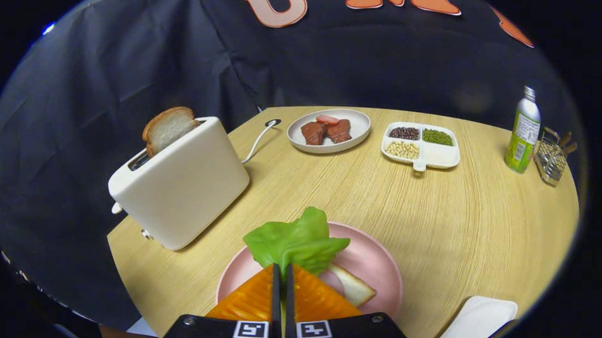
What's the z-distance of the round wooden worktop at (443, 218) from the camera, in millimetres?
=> 229 millimetres
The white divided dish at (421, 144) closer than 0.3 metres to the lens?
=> No
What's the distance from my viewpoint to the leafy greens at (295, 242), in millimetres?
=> 151 millimetres
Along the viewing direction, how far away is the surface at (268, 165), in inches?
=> 17.9 inches
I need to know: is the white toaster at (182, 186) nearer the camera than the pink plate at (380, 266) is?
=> No
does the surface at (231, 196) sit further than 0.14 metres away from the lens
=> Yes
